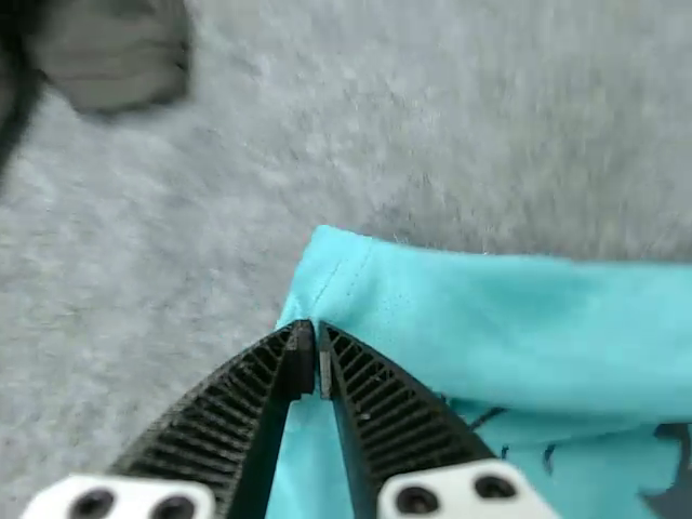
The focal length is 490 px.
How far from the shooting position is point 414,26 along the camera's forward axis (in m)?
0.20

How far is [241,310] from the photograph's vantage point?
0.17m

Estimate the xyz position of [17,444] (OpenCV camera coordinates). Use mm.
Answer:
(-104, 63, 162)

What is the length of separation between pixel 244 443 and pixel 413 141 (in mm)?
137

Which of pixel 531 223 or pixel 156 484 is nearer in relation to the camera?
pixel 156 484

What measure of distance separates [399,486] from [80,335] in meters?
0.13

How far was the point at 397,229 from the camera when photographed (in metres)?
0.18

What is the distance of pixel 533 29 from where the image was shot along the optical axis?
19.6 centimetres

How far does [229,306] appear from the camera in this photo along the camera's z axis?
0.563ft

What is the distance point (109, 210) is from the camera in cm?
17.7

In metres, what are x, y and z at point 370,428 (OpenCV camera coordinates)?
(0.007, 0.033, 0.092)

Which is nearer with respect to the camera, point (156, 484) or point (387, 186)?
point (156, 484)

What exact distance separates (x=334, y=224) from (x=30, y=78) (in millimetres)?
126

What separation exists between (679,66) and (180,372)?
0.22 meters

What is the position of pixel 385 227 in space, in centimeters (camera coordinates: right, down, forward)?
(2.0, -1.0, 18.5)

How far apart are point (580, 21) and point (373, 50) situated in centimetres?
8.3

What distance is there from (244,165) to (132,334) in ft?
0.24

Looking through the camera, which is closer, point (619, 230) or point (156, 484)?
point (156, 484)

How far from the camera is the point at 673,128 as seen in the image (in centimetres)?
19.3

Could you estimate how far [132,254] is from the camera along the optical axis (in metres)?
0.17

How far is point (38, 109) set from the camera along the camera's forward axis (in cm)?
18.3
